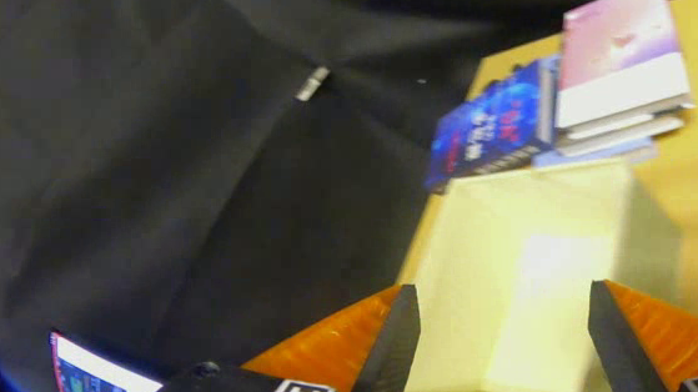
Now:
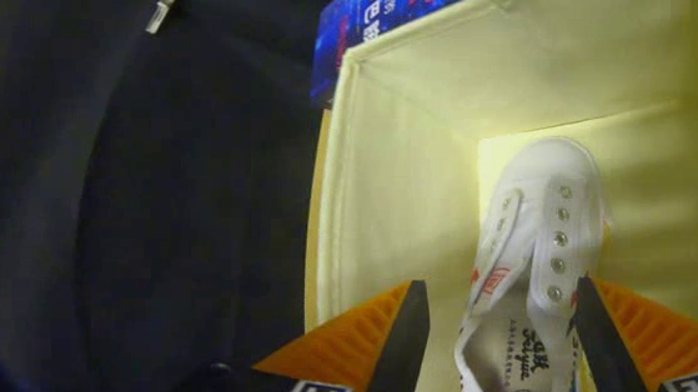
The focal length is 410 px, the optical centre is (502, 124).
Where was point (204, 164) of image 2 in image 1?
[322, 210]
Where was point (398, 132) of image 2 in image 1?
[473, 226]
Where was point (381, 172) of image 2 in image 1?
[458, 247]
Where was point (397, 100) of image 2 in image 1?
[476, 208]
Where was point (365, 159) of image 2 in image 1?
[451, 238]
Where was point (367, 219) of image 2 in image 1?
[444, 270]
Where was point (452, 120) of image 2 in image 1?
[510, 222]
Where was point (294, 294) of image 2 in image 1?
hidden
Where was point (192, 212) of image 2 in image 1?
[302, 245]
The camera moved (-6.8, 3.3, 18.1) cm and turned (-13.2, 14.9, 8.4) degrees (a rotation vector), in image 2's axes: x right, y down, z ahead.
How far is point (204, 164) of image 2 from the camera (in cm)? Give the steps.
Same point in image 1: (322, 210)
Lens distortion: too large to triangulate
Depth by eye ≈ 64.3 cm
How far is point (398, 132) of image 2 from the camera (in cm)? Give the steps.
Same point in image 1: (473, 226)
Lens distortion: too large to triangulate
Depth by eye ≈ 25.2 cm
